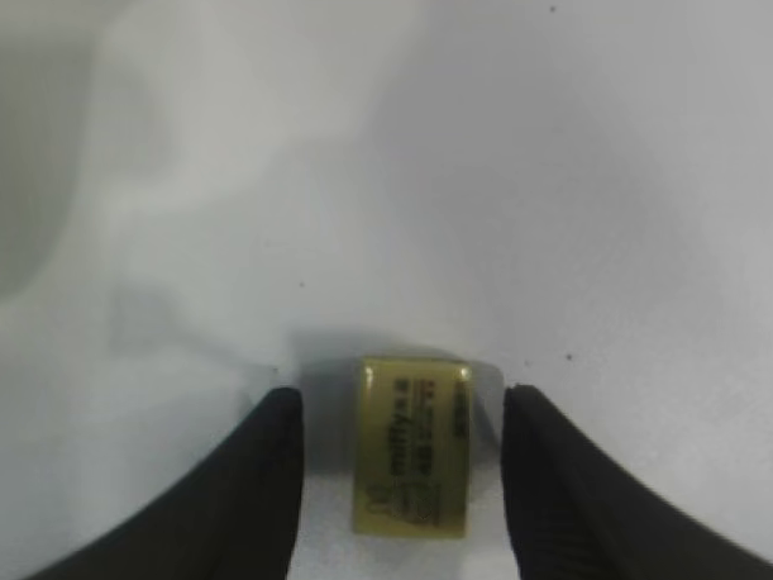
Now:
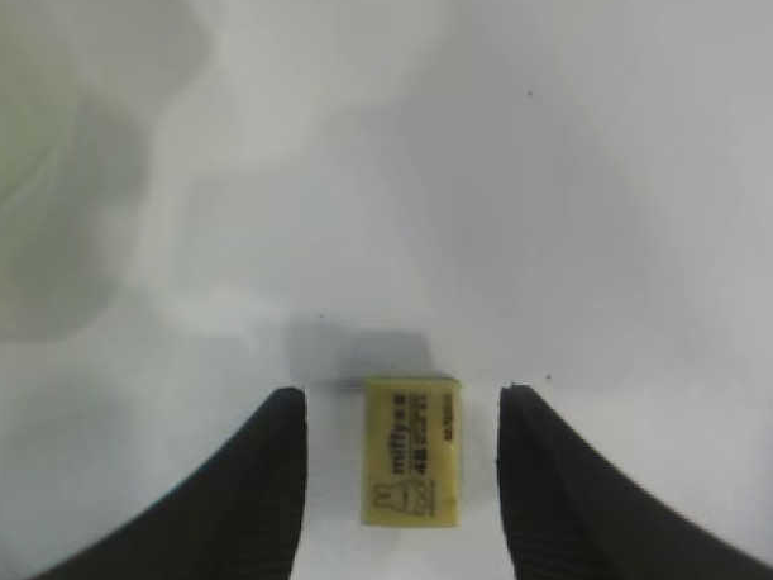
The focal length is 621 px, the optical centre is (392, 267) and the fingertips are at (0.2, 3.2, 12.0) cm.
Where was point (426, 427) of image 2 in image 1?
[433, 420]
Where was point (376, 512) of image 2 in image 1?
[371, 518]
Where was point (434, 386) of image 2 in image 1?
[443, 371]
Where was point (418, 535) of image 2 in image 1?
[420, 547]
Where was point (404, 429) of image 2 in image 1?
[406, 421]
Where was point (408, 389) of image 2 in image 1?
[411, 374]
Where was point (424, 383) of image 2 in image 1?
[431, 366]
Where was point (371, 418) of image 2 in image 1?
[368, 407]
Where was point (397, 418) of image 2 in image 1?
[399, 408]
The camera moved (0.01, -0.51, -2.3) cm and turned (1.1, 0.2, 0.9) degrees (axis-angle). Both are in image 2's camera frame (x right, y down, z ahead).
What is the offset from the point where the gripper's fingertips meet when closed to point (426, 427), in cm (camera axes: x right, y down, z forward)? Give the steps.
Match in image 1: (433, 420)
Lens distortion: small
With the camera's turn undone = (433, 420) rotated by (-1.1, -0.2, -0.9) degrees = (434, 432)
Disparity in x = 434 - 426 = 8 px, too small to triangulate
Depth ≈ 13.7 cm
Right of the camera = (x - centre x) * depth / focal length = (426 - 392) * 13.7 / 621 = 0.8 cm
Down from the camera = (y - centre y) * depth / focal length = (427 - 267) * 13.7 / 621 = 3.5 cm
From the fingertips = (right, down, depth) - fingertips = (0.8, 3.5, 13.7) - (0.2, 3.2, 12.0) = (0.6, 0.3, 1.7) cm
Between the fingers? maybe
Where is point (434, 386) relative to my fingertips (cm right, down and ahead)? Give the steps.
Match in image 1: (443, 371)
Lens distortion: small
With the camera's turn undone = (443, 371) rotated by (-1.1, -0.2, -0.9) degrees = (443, 382)
Disparity in x = 443 - 434 = 9 px, too small to triangulate
Depth ≈ 13.8 cm
Right of the camera = (x - centre x) * depth / focal length = (434 - 392) * 13.8 / 621 = 0.9 cm
Down from the camera = (y - centre y) * depth / focal length = (386 - 267) * 13.8 / 621 = 2.6 cm
From the fingertips = (right, down, depth) - fingertips = (0.9, 2.6, 13.8) - (0.2, 3.2, 12.0) = (0.7, -0.6, 1.8) cm
Between the fingers? no
